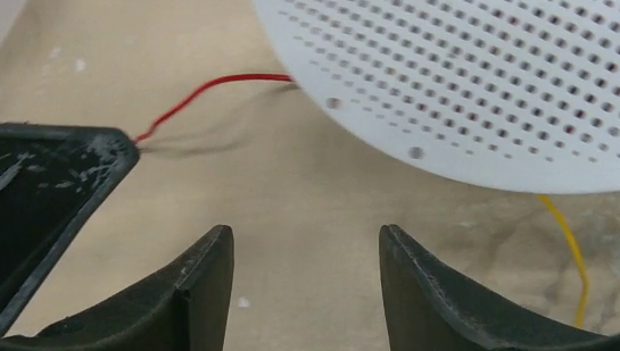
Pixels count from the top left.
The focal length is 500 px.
Depth reading at pixel (481, 22), in mm? Number only. 138
dist pixel (596, 284) to pixel (601, 39), in mm? Number only. 100
I'd like the distance from the camera to pixel (131, 95). (Unit: mm) Number only. 268
i need the depth for pixel (316, 56)
(Unit: mm) Number only. 156
Find the distance between pixel (601, 39) and the camera. (Unit: mm) Number only. 127
